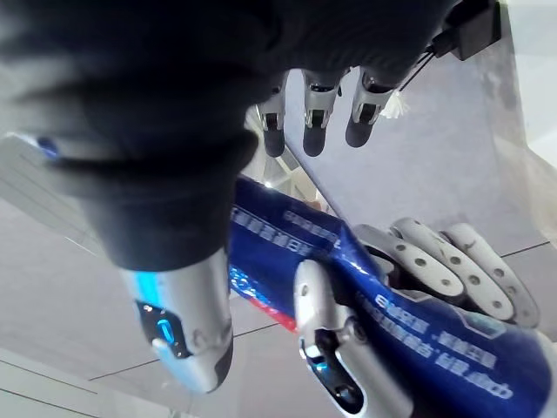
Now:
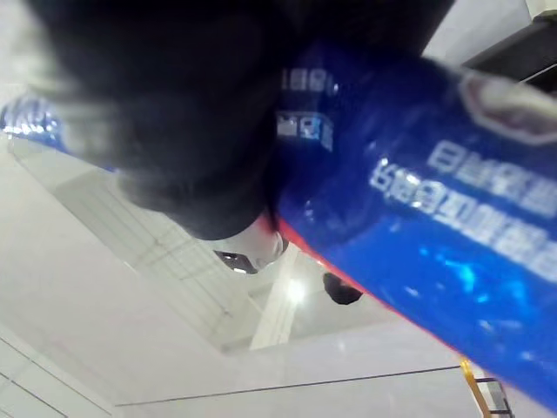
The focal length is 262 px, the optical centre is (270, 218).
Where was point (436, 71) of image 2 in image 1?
moved
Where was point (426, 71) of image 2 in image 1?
moved
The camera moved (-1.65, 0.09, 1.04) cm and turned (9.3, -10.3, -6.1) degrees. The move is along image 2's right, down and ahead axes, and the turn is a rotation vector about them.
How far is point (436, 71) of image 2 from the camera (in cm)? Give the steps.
Same point in image 1: it moved, so can't triangulate
Estimated depth ~ 6.1 cm
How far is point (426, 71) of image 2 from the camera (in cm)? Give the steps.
Same point in image 1: it moved, so can't triangulate
Estimated depth ~ 6.1 cm
